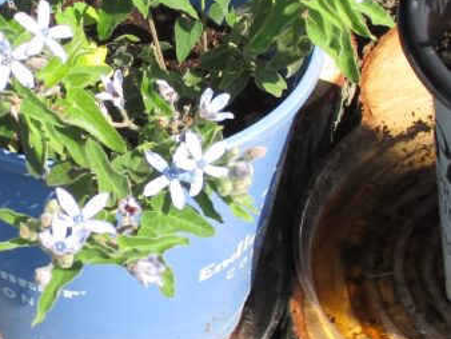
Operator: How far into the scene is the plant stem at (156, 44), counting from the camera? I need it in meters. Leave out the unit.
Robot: 0.921
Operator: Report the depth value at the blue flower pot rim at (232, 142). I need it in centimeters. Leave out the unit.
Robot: 86.0
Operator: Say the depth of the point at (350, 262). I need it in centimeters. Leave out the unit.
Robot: 105.0
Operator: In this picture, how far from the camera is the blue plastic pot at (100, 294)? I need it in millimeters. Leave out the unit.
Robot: 935
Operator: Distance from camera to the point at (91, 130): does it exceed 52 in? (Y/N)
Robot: N
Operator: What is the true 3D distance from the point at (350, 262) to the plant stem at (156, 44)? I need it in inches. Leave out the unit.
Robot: 9.0
